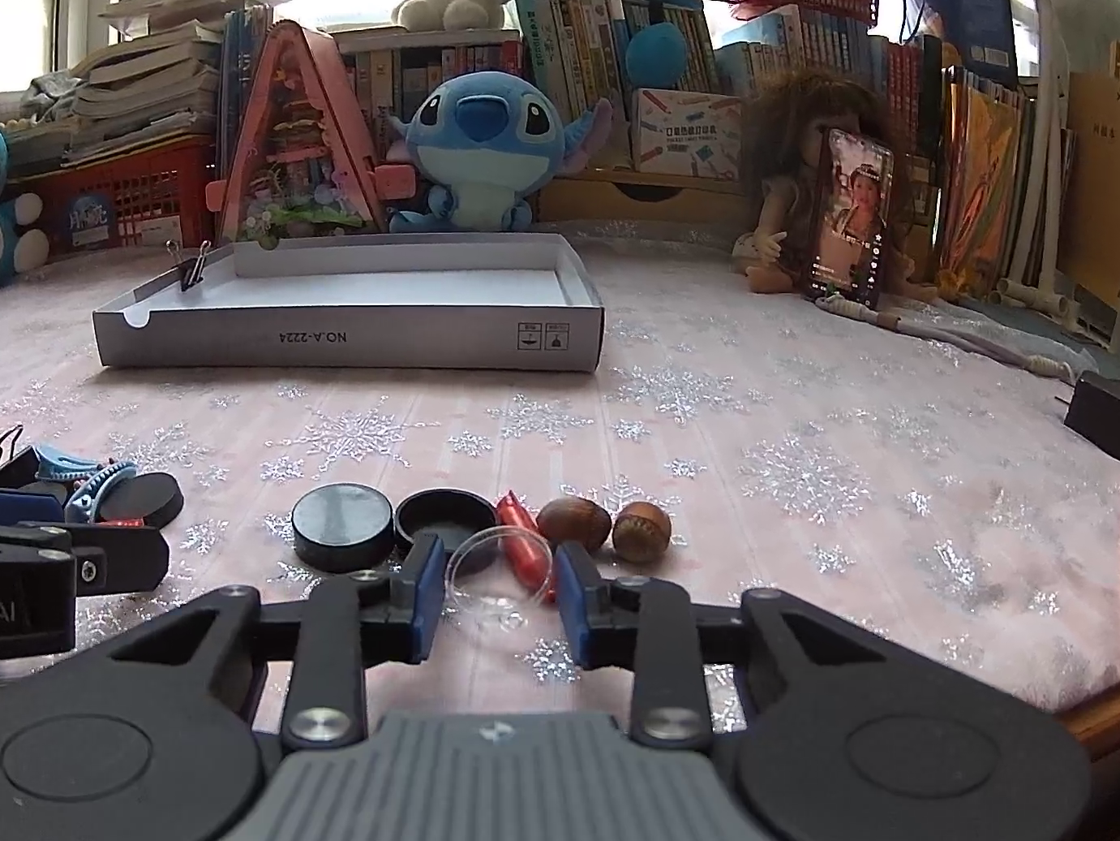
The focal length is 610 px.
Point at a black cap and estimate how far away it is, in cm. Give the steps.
Pixel: (444, 517)
Edge pixels: (395, 511), (481, 531)
Size in pixels = √((481 - 395)² + (531 - 511)²) = 88 px
Actual size ≈ 2.8 cm
Depth = focal length · actual size / size in pixels = 610 · 2.8 / 88 = 19.4 cm
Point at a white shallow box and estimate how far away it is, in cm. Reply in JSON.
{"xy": [352, 337], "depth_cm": 30.8}
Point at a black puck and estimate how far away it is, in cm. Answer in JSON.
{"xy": [343, 526], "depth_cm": 18.1}
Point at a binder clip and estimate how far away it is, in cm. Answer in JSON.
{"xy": [190, 267], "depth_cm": 42.1}
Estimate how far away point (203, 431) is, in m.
0.251
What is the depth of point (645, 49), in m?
0.571
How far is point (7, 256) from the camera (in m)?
0.552
